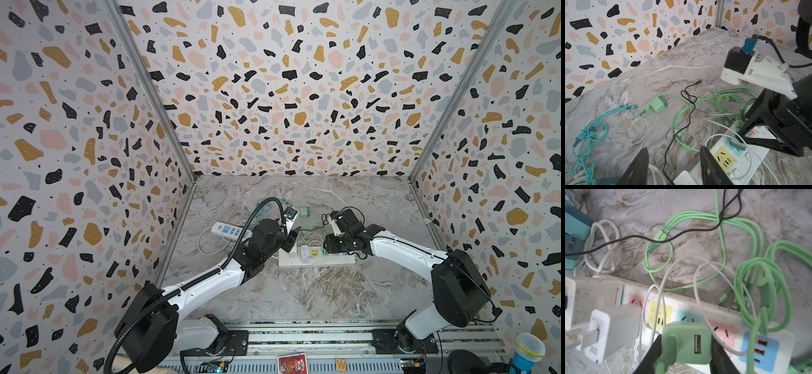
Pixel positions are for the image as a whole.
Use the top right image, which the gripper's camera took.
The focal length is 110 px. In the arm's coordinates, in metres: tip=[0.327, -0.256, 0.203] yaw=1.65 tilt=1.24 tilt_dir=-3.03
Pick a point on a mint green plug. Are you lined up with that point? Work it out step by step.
Mint green plug: at (738, 145)
Going straight down, the gripper lands at: (683, 179)
Offset right in the image ≈ 0.110 m
Offset up in the image ≈ 0.046 m
Image right, in the arm's axes = (cos(yaw), sin(yaw)) = (cos(1.65), sin(1.65)) = (-0.079, 0.997)
Image up, in the arm's axes = (-sin(yaw), cos(yaw)) = (-0.997, -0.079)
Move = offset right × image right + offset up × image up = 0.110 × (-0.079, 0.997) + 0.046 × (-0.997, -0.079) = (-0.055, 0.106) m
New position = tip + move = (0.327, -0.256) + (-0.055, 0.106) = (0.272, -0.150) m
Distance to move = √((-0.055)² + 0.106²) = 0.119 m
Lined up (within 0.02 m)? 0.119 ≥ 0.02, so no
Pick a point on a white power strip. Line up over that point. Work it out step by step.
White power strip: at (746, 160)
Going straight down, the gripper lands at: (683, 179)
Offset right in the image ≈ 0.127 m
Offset up in the image ≈ 0.028 m
Image right, in the arm's axes = (cos(yaw), sin(yaw)) = (cos(1.65), sin(1.65)) = (-0.079, 0.997)
Image up, in the arm's axes = (-sin(yaw), cos(yaw)) = (-0.997, -0.079)
Move = offset right × image right + offset up × image up = 0.127 × (-0.079, 0.997) + 0.028 × (-0.997, -0.079) = (-0.038, 0.124) m
New position = tip + move = (0.327, -0.256) + (-0.038, 0.124) = (0.289, -0.132) m
Distance to move = √((-0.038)² + 0.124²) = 0.130 m
Lined up before moving (within 0.02 m)? 0.130 ≥ 0.02, so no
